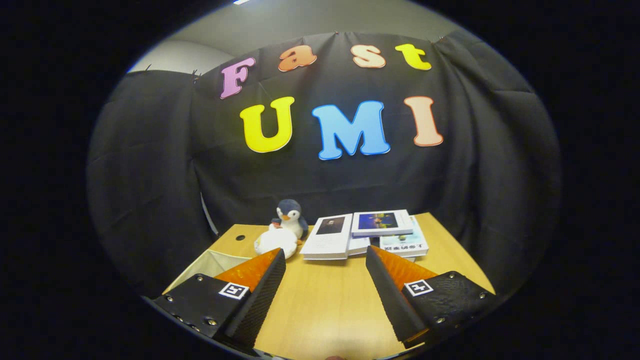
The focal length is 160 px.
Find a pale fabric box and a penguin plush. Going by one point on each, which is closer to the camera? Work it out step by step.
Pale fabric box: pixel (214, 261), depth ≈ 39.0 cm
Penguin plush: pixel (292, 221), depth ≈ 66.2 cm
Compare the depths: 39.0 < 66.2
Closer to the camera: pale fabric box
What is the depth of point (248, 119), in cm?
77.0
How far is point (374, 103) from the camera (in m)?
0.66
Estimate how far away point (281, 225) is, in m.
0.67
